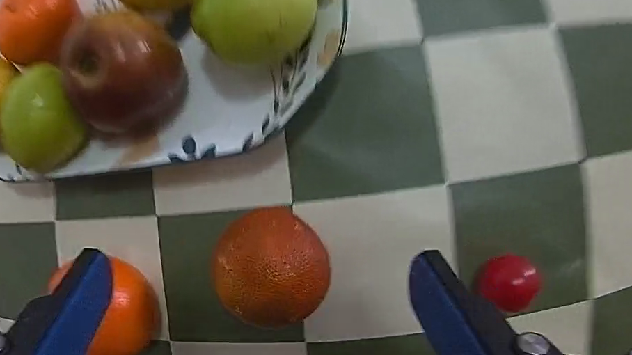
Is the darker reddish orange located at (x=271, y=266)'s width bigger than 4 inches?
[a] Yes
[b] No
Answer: [b] No
